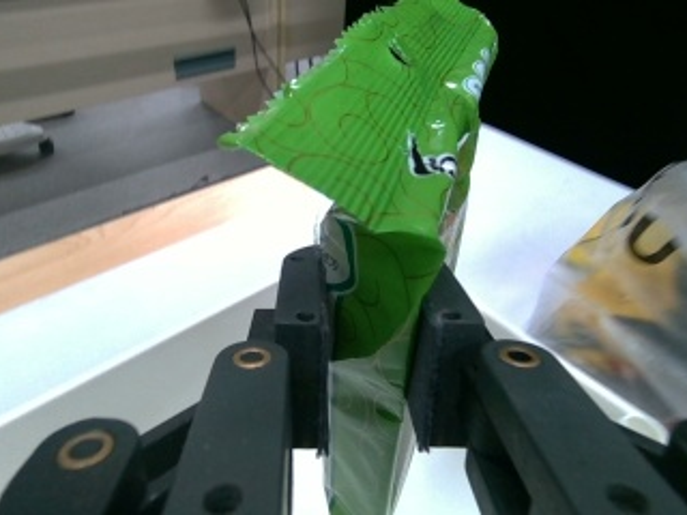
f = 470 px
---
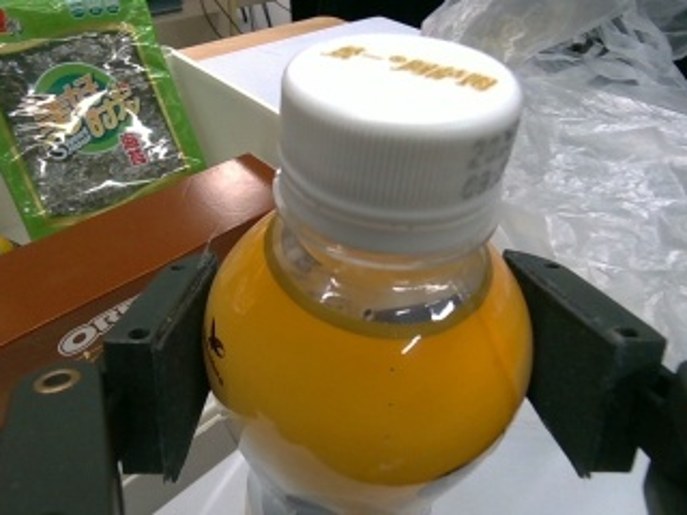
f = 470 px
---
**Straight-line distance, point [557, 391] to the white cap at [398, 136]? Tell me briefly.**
About 5.8 centimetres, straight-line.

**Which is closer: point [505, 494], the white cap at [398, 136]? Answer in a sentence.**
The white cap at [398, 136] is nearer.

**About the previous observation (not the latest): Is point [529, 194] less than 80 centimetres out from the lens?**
Yes.

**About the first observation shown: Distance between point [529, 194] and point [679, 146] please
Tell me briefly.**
approx 80.4 centimetres

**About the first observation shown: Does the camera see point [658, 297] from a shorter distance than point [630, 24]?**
Yes.

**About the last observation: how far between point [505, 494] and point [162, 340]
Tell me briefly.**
About 17.3 centimetres, straight-line.

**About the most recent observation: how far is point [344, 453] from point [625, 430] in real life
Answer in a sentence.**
It's about 4.5 centimetres.

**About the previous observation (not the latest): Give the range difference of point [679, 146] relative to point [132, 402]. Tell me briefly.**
by 85.1 centimetres

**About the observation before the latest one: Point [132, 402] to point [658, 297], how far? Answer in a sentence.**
It's about 28.1 centimetres.

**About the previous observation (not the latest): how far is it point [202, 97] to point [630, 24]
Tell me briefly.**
Estimated: 159.1 centimetres.

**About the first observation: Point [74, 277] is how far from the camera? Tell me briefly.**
Maybe 38.0 centimetres.

